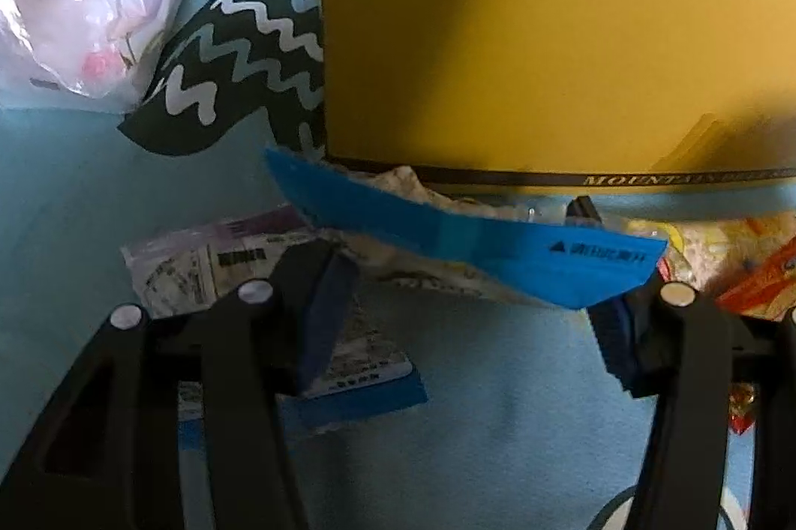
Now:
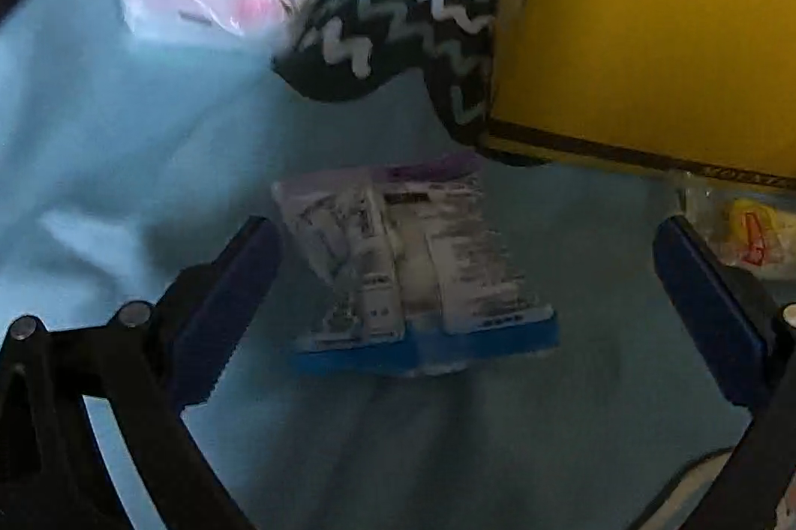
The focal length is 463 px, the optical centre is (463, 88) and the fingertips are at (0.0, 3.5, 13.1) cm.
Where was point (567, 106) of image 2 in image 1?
[401, 132]
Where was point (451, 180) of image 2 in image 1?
[292, 230]
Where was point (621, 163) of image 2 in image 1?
[487, 186]
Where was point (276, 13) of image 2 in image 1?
[118, 69]
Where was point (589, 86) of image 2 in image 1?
[421, 106]
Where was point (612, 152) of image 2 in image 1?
[472, 175]
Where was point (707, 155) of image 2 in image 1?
[587, 164]
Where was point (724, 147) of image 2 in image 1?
[606, 151]
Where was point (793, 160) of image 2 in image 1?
[691, 153]
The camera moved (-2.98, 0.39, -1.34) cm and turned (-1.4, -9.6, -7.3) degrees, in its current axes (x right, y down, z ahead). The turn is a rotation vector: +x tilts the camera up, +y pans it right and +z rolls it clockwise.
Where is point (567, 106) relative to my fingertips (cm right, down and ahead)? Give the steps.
Same point in image 1: (401, 132)
Lens distortion: small
Without the rotation = (401, 132) rotated by (1.4, 9.6, 7.3) degrees = (474, 117)
Shift in x = 474 - 567 = -93 px
Pixels from centre = 474 - 463 = 11 px
Depth = (focal length * move right - pixels from centre * move ahead) / shift = (463 * (-2.98) - 11 * (-1.34)) / (-93) = (-1379.74 - (-14.74)) / (-93) = -1365 / (-93) = 14.7 cm
Right of the camera = (x - centre x) * depth / focal length = (567 - 463) * 14.7 / 463 = 3.3 cm
Down from the camera = (y - centre y) * depth / focal length = (106 - 88) * 14.7 / 463 = 0.6 cm
Offset = (right, down, depth) - fingertips = (3.3, 0.6, 14.7) - (0.0, 3.5, 13.1) = (3.3, -2.9, 1.6) cm
Is that point where the fingertips would close? no
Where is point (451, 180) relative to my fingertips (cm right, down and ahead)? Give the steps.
Same point in image 1: (292, 230)
Lens distortion: too large to triangulate
Depth ≈ 13.6 cm
Right of the camera = (x - centre x) * depth / focal length = (451 - 463) * 13.6 / 463 = -0.4 cm
Down from the camera = (y - centre y) * depth / focal length = (180 - 88) * 13.6 / 463 = 2.7 cm
Offset = (right, down, depth) - fingertips = (-0.4, 2.7, 13.6) - (0.0, 3.5, 13.1) = (-0.4, -0.8, 0.5) cm
Is that point where the fingertips would close? maybe
